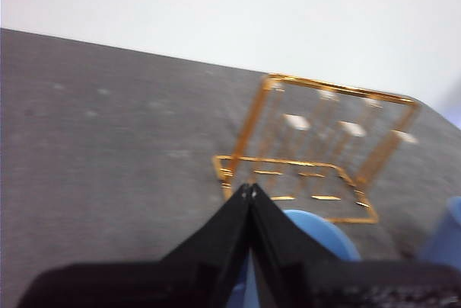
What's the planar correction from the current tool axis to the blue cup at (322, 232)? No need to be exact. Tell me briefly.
6 centimeters right and 12 centimeters down should do it.

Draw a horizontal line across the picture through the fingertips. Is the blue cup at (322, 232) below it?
Yes.

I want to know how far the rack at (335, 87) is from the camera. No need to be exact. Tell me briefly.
Approximately 41 centimeters.

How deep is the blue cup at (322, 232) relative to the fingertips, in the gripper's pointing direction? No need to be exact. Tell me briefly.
The blue cup at (322, 232): 13 centimeters.

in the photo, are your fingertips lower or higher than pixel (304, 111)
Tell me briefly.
The fingertips are lower in the photo.

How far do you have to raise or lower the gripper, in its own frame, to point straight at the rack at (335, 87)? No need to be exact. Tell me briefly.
Shift 3 centimeters down.

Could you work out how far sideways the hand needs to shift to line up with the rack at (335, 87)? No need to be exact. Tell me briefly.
10 centimeters right, more or less.

